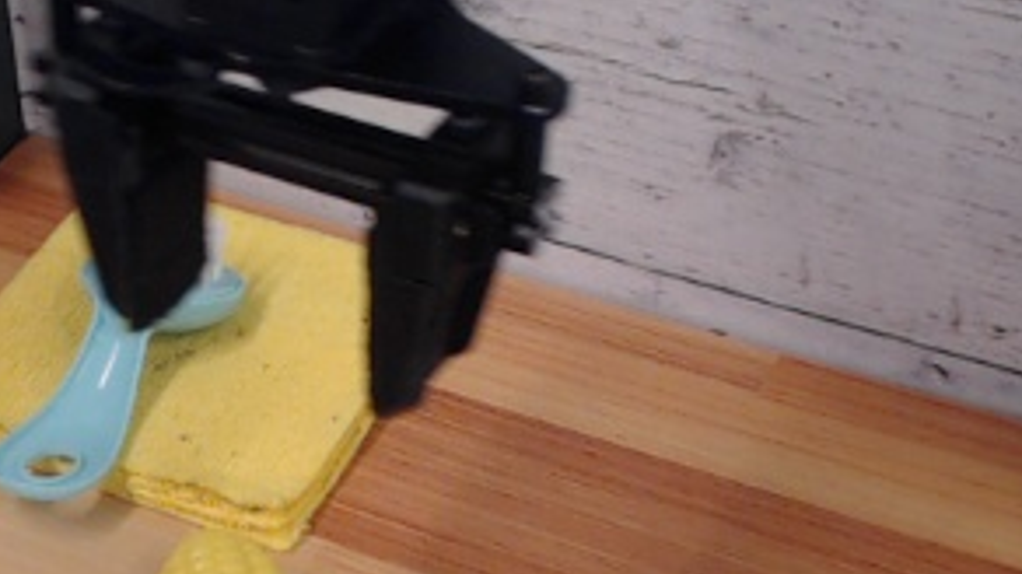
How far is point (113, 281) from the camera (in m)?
0.399
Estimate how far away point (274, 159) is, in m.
0.371
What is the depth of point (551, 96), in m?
0.340
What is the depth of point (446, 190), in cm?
34.6
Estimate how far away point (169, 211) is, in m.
0.402
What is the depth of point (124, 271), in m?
0.395
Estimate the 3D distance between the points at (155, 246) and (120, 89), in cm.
3.6
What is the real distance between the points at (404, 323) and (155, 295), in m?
0.063
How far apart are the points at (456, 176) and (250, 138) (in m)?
0.043
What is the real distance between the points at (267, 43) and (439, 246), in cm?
4.3
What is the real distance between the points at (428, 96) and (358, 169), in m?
0.025
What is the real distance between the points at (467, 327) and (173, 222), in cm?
6.1
